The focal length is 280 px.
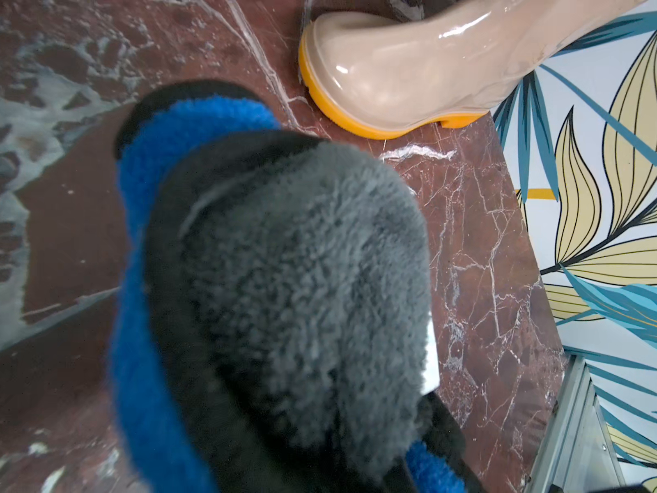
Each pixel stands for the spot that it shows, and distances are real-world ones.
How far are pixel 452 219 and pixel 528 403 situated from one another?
246 millimetres

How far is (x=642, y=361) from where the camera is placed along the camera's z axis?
1.299ft

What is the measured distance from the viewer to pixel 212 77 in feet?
0.554

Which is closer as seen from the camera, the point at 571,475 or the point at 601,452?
the point at 571,475

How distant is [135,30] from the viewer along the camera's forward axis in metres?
0.150

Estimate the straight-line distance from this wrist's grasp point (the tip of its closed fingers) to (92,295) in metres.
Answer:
0.118

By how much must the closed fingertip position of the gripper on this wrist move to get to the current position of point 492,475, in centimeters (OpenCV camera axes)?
(16.2, 17.0, 17.7)

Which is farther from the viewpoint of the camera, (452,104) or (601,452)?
(601,452)

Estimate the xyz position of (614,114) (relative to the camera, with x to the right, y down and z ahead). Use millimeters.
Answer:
(358, -155, 321)

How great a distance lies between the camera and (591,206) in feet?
1.218

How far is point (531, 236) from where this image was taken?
0.447 meters

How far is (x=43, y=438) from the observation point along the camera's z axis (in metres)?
0.115

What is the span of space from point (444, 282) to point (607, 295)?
1.115ft

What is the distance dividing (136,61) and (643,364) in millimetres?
690

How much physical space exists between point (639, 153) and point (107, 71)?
0.525 meters

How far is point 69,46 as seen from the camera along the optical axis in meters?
0.135

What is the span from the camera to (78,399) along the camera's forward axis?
121 millimetres

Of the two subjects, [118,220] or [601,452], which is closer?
[118,220]

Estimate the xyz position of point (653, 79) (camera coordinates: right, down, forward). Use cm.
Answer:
(36.9, -17.7, 28.8)

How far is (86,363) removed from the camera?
12.4 cm

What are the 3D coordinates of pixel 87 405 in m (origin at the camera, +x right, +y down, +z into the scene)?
(-0.101, 0.063, 0.123)

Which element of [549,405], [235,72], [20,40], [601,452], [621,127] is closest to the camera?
[20,40]

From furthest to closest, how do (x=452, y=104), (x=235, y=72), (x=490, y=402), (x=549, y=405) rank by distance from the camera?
(x=549, y=405)
(x=490, y=402)
(x=452, y=104)
(x=235, y=72)

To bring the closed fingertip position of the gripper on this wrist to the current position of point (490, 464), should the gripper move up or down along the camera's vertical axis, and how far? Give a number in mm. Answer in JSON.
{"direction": "down", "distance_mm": 159}

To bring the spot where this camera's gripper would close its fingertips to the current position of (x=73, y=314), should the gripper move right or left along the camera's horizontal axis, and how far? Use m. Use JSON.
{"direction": "left", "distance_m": 0.114}

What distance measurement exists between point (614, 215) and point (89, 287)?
55.3 centimetres

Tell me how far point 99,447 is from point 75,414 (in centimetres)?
1.7
